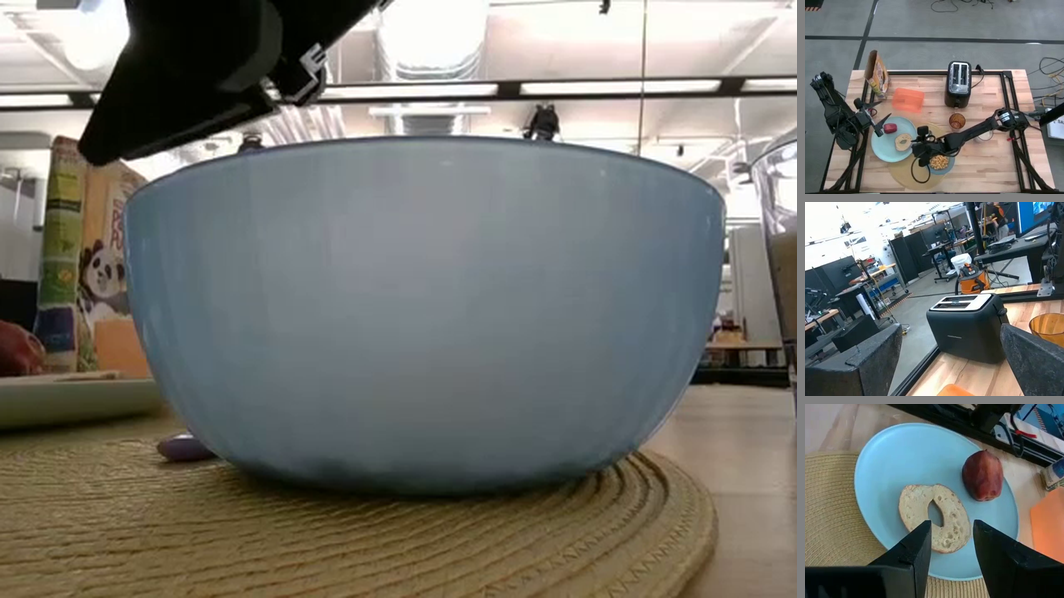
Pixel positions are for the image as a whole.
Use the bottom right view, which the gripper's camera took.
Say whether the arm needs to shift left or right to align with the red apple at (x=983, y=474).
Right
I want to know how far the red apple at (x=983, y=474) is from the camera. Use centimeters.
About 27 centimetres
